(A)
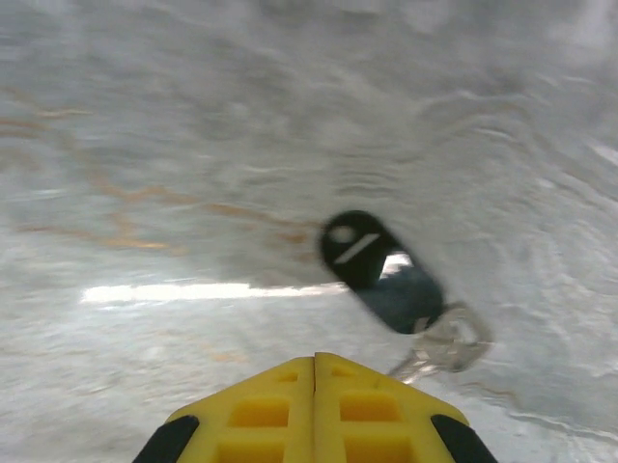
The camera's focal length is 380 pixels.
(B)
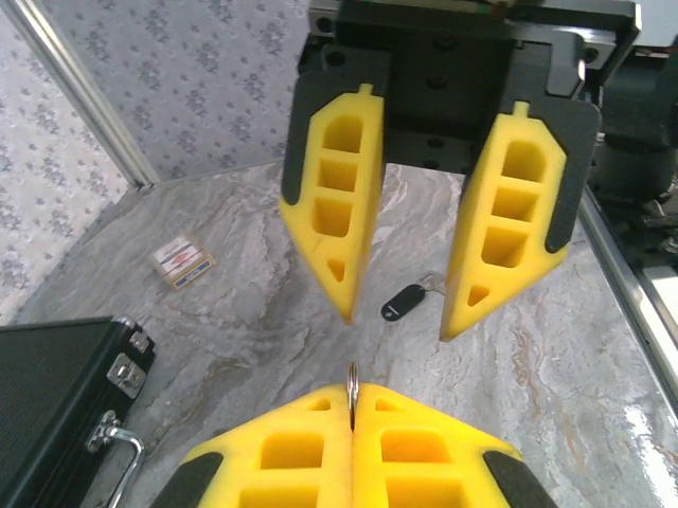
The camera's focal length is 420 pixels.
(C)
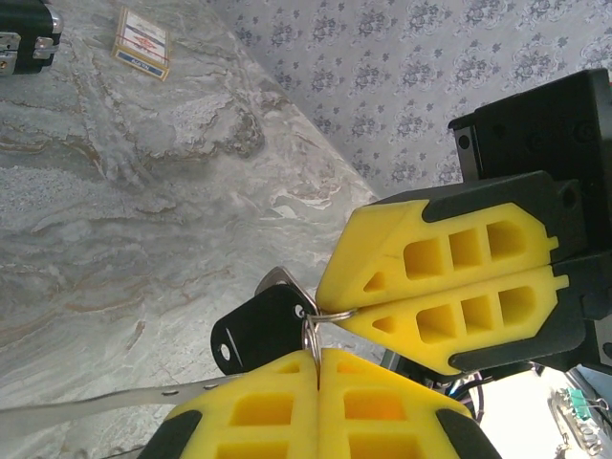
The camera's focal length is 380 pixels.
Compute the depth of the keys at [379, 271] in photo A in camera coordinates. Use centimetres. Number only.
11.8
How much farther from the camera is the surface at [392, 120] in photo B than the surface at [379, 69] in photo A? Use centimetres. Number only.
5.4
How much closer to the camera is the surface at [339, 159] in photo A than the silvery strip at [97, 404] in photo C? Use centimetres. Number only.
12.5
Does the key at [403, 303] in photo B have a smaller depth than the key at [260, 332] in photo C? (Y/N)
N
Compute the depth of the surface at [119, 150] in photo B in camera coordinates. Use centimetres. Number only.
79.2
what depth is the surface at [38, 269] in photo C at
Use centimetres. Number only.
25.1
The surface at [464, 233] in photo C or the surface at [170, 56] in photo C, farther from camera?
surface at [170, 56] in photo C
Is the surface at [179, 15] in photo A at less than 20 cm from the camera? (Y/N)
Y
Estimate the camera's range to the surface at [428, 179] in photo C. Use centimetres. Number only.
69.0
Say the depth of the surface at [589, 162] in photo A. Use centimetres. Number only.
11.0
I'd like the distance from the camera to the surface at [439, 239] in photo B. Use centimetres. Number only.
44.9
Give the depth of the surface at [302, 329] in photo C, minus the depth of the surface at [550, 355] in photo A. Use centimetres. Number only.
-2.6
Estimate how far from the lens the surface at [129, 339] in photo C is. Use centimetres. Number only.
26.4
